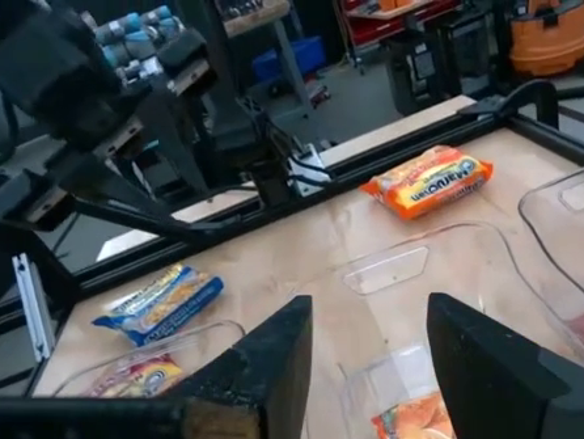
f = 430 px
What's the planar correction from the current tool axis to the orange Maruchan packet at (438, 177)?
Right by 12.5cm, then down by 5.8cm.
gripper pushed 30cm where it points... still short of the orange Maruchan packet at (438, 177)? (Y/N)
Y.
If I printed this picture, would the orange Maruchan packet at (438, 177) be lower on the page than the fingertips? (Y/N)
N.
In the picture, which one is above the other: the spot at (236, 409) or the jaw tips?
The jaw tips.
